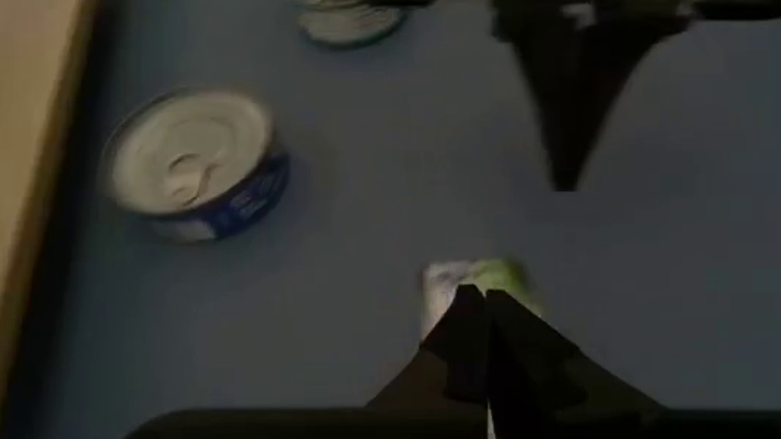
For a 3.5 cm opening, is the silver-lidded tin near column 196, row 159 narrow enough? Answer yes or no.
no
